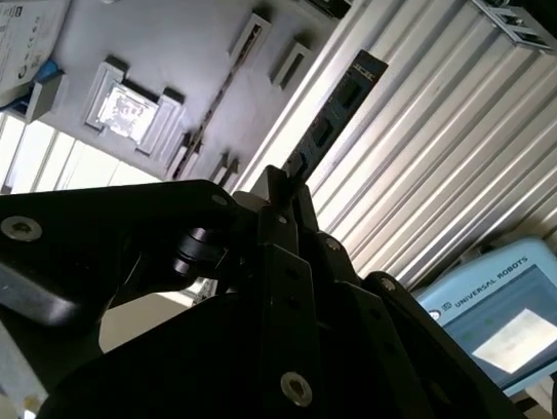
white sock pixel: White sock not found
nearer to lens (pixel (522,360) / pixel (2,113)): pixel (2,113)
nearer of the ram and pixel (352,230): ram
